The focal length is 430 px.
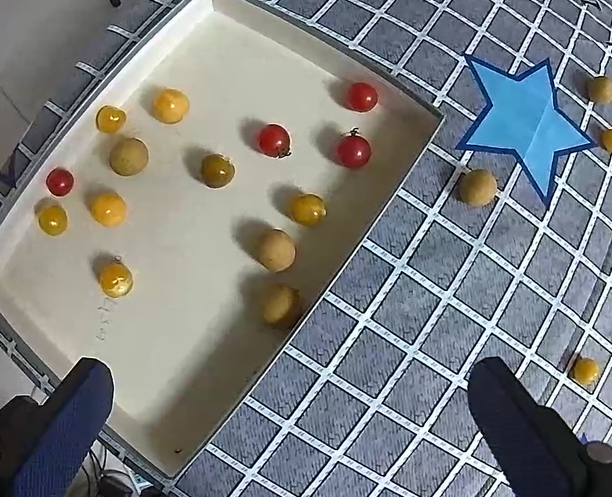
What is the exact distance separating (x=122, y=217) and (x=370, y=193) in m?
0.167

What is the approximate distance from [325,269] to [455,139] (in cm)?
13.5

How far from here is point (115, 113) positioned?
0.894 feet

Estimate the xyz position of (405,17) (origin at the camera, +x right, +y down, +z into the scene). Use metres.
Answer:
(0.084, -0.189, 0.307)

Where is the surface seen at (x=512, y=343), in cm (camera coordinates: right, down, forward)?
(14.5, 6.6, 26.9)

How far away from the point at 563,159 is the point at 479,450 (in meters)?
0.230

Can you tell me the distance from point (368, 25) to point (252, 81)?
0.106m

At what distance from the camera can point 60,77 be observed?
34.86 inches

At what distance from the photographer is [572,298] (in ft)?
0.897

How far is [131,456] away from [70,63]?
100.9cm

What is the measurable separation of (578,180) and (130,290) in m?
0.344

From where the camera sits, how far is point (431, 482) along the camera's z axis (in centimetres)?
25.3

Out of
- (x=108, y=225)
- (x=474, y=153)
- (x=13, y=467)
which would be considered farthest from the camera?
(x=474, y=153)

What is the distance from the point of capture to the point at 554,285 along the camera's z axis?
0.903 feet

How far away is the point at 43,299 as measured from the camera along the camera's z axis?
0.265 meters

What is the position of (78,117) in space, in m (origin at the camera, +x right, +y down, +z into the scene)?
(-0.160, -0.092, 0.260)

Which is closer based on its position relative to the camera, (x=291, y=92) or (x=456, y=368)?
(x=456, y=368)

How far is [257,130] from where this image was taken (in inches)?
11.28

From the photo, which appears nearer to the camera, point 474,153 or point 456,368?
point 456,368

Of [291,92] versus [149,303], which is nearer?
[149,303]

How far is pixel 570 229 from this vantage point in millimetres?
282

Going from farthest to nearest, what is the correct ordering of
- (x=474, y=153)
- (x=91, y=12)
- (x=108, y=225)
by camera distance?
(x=91, y=12) → (x=474, y=153) → (x=108, y=225)

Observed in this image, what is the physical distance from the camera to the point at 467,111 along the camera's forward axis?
29.5cm
